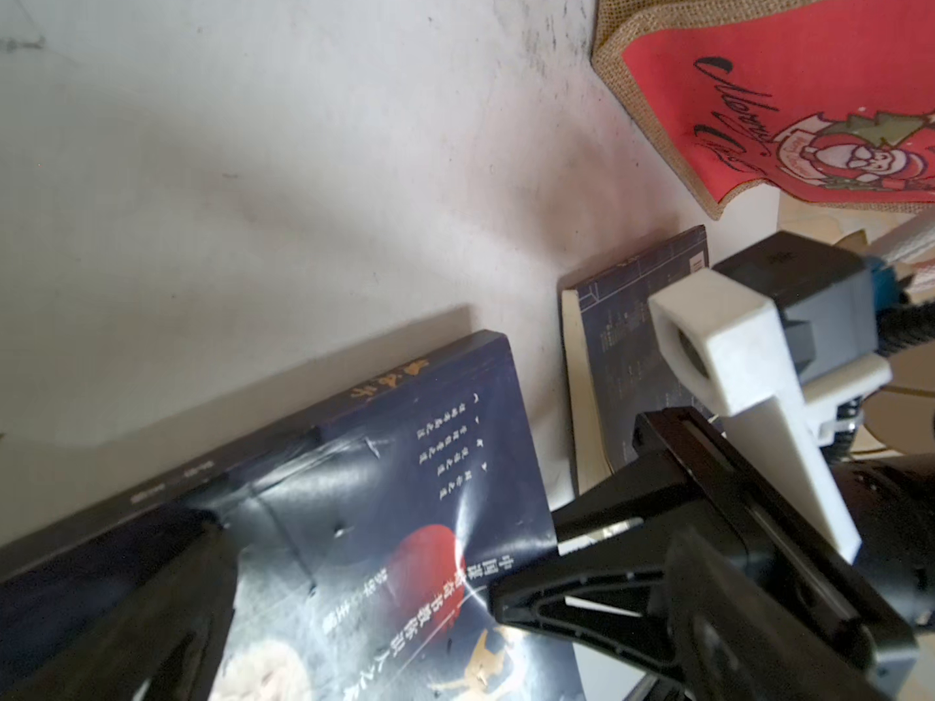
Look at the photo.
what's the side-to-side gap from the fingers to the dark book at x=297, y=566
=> left 1.5 inches
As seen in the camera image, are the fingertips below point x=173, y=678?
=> no
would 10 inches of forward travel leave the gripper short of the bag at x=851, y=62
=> no
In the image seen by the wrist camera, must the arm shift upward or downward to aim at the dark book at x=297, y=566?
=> down
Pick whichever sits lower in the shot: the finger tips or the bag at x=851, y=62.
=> the finger tips
